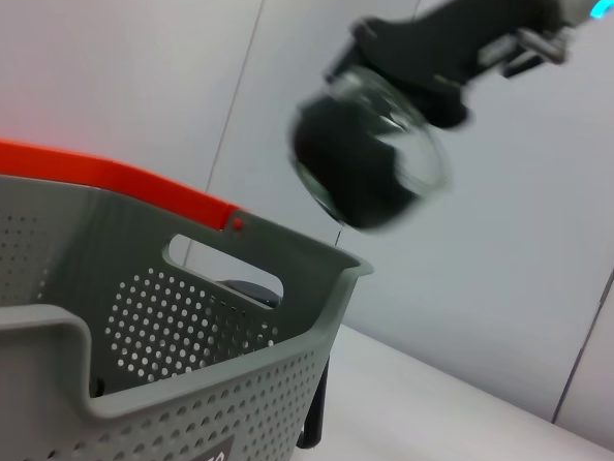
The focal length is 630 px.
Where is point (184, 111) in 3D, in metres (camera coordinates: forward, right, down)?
(0.594, -0.115, -0.113)

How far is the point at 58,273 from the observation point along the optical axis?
0.500 meters

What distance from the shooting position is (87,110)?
497 millimetres

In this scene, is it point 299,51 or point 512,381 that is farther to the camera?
point 512,381

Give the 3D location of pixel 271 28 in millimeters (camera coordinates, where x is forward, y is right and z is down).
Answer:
(664, -38, -213)

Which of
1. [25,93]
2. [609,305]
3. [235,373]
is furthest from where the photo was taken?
[609,305]

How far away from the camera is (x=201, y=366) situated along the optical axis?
49.0cm

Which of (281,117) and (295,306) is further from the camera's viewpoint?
(281,117)

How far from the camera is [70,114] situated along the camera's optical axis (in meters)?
0.485

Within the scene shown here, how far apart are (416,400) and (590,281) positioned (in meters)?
0.295

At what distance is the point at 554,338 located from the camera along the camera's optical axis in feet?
2.823

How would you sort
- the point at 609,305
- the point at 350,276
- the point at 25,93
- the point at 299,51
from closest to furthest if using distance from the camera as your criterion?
the point at 350,276 → the point at 25,93 → the point at 299,51 → the point at 609,305

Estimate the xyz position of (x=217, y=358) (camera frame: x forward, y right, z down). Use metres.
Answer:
(0.485, -0.069, 0.098)

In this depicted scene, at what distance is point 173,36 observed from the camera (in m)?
0.548

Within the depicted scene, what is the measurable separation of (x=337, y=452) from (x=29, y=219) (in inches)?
12.73

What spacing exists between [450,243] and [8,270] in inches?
24.57

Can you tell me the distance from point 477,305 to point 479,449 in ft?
0.886

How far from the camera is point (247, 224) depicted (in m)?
0.479

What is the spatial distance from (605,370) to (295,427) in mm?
591

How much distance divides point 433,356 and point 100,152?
23.38 inches

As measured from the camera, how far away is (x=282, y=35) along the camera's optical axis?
27.07 inches

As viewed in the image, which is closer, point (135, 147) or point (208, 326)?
point (208, 326)

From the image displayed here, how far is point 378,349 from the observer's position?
2.948 feet
